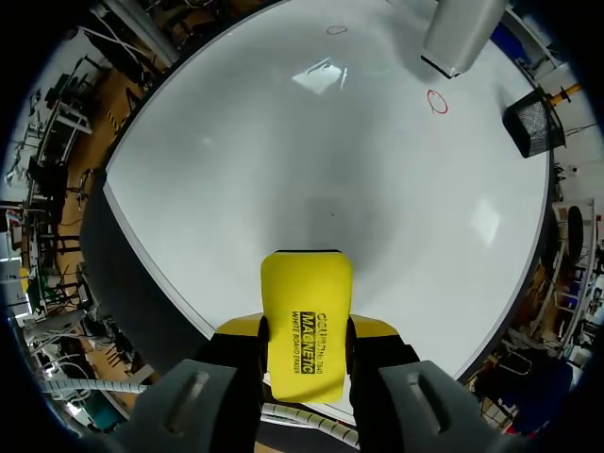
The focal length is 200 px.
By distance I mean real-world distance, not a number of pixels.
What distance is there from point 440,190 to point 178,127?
0.285 meters

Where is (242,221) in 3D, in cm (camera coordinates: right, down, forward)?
(-5.6, -0.8, 16.6)

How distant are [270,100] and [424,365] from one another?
22.7 cm

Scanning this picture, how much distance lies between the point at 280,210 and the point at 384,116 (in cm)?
13.6

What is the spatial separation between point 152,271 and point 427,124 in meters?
0.338

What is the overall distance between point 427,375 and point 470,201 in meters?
0.188

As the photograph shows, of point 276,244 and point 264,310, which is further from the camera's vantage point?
point 276,244

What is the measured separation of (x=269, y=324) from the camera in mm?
94

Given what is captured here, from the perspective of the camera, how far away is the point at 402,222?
0.160 meters

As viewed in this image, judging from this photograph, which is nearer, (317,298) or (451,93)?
(317,298)

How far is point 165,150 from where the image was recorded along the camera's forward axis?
171 mm

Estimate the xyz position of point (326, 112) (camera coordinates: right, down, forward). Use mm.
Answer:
(18, -111, 162)

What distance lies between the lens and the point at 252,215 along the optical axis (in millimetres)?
166

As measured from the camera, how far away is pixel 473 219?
0.155 m

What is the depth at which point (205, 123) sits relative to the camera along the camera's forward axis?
0.168 meters

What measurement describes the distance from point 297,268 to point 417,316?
0.145 meters

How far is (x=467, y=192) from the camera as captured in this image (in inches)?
6.12

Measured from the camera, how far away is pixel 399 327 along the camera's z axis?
0.160 meters

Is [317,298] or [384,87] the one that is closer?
[317,298]

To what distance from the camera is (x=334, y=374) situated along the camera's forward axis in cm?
9.2

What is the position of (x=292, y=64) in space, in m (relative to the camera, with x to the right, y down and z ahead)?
(-0.016, -0.185, 0.164)
